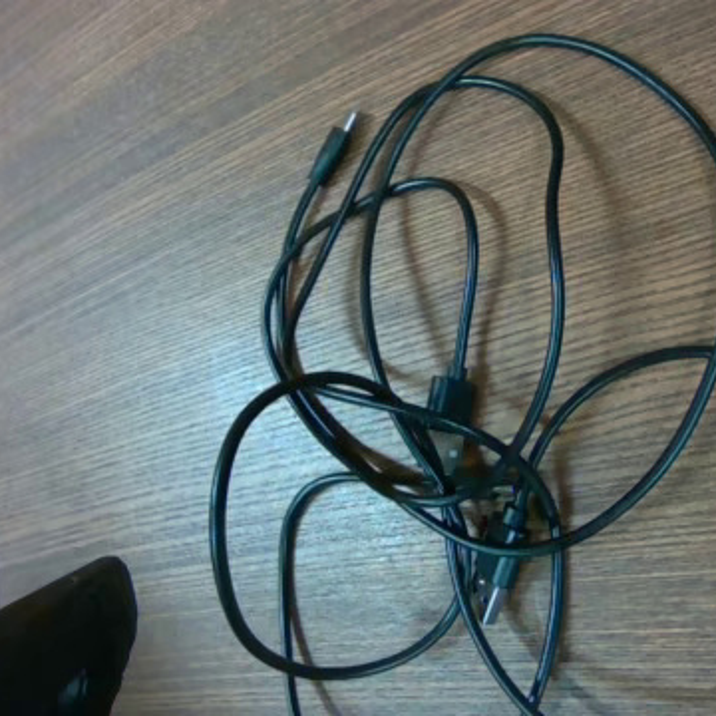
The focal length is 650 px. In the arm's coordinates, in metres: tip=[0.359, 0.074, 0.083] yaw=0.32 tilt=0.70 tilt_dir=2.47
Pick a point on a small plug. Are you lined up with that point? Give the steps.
Small plug: pixel (506, 534)
Going straight down, the gripper lands at: (582, 528)
Error right in the picture: about -0.021 m
Error up in the picture: about -0.003 m
Picture right, in the arm's axes = (cos(yaw), sin(yaw)) = (cos(0.32), sin(0.32)) = (0.949, 0.315)
Picture up, in the arm's axes = (-sin(yaw), cos(yaw)) = (-0.315, 0.949)
Move = error right * picture right + error up * picture up = -0.021 * (0.949, 0.315) + (-0.003) * (-0.315, 0.949) = (-0.019, -0.009) m
Goal = tip + move = (0.359, 0.074) + (-0.019, -0.009) = (0.340, 0.065) m
Length of the move = sqrt((-0.019)^2 + (-0.009)^2) = 0.021 m
Lined up (within 0.02 m)? 0.021 >= 0.02, so no
